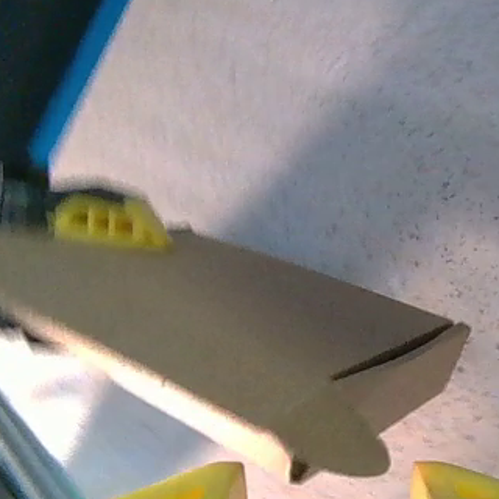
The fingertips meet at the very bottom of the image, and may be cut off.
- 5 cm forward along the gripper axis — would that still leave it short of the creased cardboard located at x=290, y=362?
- yes
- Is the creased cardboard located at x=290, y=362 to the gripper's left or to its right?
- left
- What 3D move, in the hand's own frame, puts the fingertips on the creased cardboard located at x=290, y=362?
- left 1.2 cm / down 5.4 cm / forward 11.1 cm
